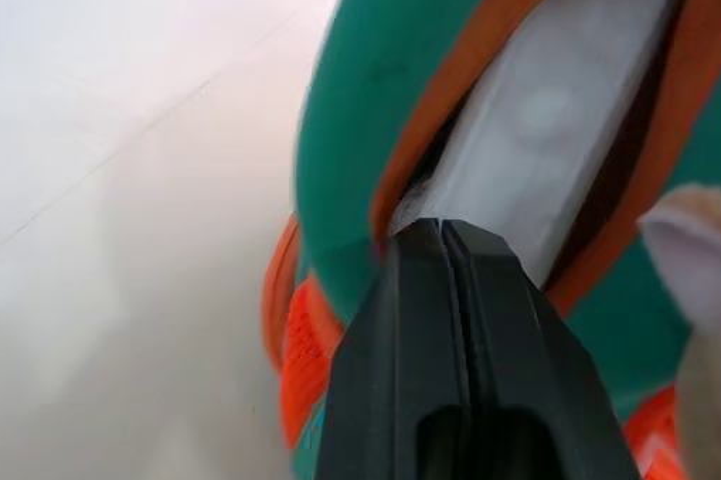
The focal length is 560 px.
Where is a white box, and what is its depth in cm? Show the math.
Location: (558, 143)
Edges: (489, 68), (618, 130)
Span in the image = √((618 − 489)² + (130 − 68)²) = 143 px
Real span ≈ 2.6 cm
Distance = focal length × real span / span in the image = 560 × 2.6 / 143 = 10.2 cm
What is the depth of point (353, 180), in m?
0.103
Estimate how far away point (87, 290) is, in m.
0.211
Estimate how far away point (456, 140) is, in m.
0.101
